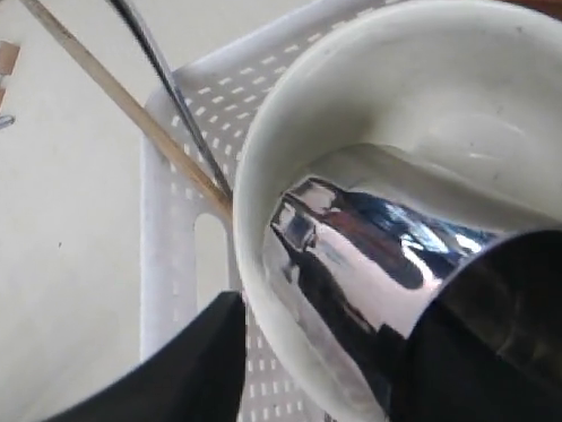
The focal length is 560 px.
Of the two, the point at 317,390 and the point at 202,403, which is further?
the point at 317,390

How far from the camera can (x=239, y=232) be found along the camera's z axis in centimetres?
18.1

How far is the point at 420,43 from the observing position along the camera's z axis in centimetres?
15.7

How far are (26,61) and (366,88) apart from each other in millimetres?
353

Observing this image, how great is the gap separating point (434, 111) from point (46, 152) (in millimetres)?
301

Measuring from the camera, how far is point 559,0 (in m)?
0.16

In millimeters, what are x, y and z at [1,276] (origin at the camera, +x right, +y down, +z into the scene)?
(-188, 44, 393)

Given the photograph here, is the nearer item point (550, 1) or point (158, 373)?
point (158, 373)

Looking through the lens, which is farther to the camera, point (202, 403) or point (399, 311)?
point (399, 311)

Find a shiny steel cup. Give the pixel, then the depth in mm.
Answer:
(380, 250), 130 mm

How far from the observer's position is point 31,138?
1.352ft

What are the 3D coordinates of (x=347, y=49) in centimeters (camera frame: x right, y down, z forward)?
(1.9, -4.7, 16.1)

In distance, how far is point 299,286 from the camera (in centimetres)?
14.9

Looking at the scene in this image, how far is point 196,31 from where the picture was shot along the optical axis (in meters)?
0.34

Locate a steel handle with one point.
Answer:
(149, 53)

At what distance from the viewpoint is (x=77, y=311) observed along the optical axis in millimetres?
343

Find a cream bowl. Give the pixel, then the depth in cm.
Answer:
[426, 80], 17.5 cm

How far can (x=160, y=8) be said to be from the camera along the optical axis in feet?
1.20

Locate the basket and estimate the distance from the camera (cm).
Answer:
[214,112], 22.5 cm

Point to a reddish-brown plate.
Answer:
(538, 0)

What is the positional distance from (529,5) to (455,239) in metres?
0.09
